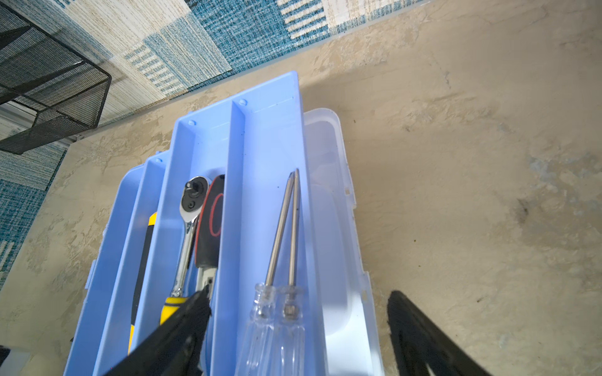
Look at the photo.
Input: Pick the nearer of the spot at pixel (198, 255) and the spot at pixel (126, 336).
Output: the spot at pixel (198, 255)
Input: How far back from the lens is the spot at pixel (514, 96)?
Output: 217 millimeters
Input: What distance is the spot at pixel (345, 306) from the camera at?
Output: 204 millimeters
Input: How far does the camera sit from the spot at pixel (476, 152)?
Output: 212 millimeters
